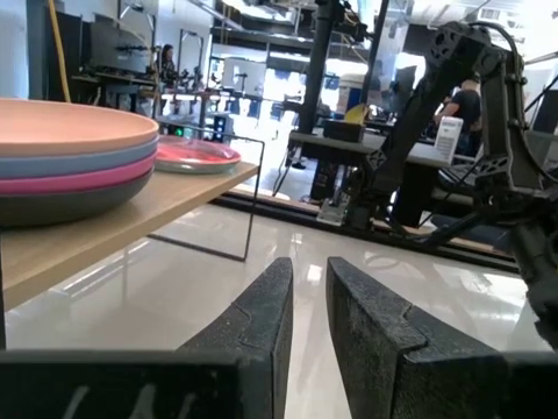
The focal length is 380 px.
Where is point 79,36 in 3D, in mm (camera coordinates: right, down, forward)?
(-1946, -1685, 3644)

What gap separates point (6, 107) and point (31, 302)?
20.2cm

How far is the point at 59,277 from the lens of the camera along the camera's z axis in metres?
0.20

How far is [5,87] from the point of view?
485.7 centimetres

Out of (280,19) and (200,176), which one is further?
(280,19)

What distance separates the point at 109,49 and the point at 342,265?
439.6cm

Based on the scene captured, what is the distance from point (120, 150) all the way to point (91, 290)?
25.5 cm

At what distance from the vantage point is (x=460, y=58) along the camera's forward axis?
537 millimetres

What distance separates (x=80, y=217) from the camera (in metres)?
0.24

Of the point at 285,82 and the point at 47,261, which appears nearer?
the point at 47,261

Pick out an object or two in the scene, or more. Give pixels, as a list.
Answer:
- small pink plate (197,156)

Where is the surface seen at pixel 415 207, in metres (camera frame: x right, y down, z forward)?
(0.376, -0.005, 1.038)

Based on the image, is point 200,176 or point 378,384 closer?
point 378,384

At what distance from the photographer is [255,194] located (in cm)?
77.5

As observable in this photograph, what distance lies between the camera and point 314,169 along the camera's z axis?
121.5 centimetres

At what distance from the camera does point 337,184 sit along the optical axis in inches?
35.59

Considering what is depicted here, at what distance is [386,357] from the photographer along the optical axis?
0.06 m

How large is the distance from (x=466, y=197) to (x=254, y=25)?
13.163 ft
